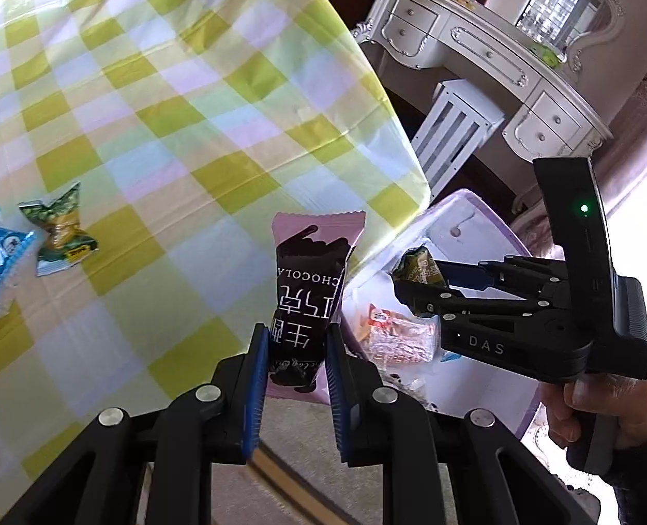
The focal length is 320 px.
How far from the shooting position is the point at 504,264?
0.212 m

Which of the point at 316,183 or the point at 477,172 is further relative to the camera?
the point at 477,172

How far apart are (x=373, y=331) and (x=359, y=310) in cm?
3.1

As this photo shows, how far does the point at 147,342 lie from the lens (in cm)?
16.4

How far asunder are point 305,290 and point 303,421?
7.8 centimetres

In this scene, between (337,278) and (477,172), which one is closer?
(337,278)

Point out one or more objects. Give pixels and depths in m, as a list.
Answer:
- checked tablecloth (151, 109): 0.261 m
- white dresser (493, 62): 0.958 m
- pink chocolate packet (307, 295): 0.112 m
- green packet (61, 233): 0.148 m

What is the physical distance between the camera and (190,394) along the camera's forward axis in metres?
0.075

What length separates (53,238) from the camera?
144mm

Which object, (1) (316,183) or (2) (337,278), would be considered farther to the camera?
(1) (316,183)

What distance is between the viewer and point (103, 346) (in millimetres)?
152

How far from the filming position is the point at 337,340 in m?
0.108

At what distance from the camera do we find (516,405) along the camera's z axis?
301 mm

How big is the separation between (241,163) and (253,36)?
189 mm

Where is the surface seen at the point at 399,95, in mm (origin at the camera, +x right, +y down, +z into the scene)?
(478, -1003, 1710)

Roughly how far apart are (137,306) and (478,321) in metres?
0.196

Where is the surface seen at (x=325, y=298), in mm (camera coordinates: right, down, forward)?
(1, 13, 113)

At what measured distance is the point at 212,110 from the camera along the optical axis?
0.286 meters
